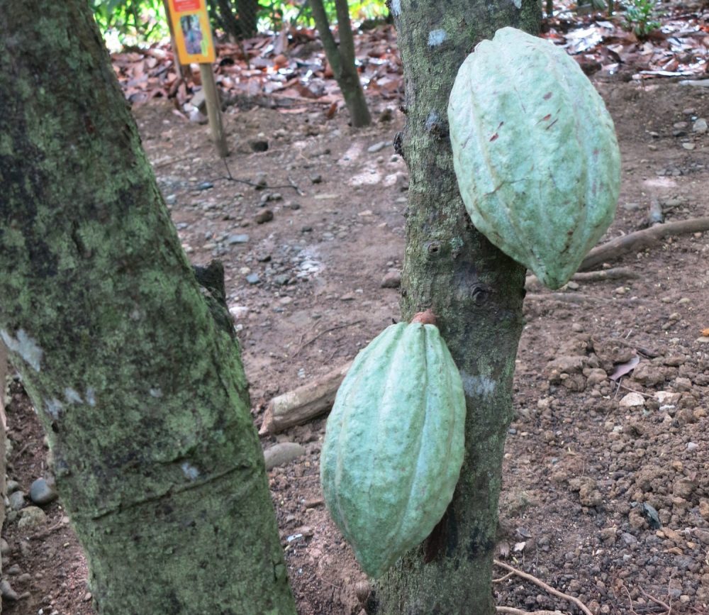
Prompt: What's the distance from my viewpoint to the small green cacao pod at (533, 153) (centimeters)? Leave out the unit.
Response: 76.7

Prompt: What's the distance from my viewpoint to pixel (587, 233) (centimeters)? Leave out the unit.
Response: 77.7

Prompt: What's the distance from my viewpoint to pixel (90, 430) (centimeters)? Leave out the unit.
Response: 76.6

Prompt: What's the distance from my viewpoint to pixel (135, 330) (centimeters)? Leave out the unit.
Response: 75.8

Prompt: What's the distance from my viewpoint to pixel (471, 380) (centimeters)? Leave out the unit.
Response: 84.8

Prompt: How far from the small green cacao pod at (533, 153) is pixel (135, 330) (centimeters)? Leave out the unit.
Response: 29.8

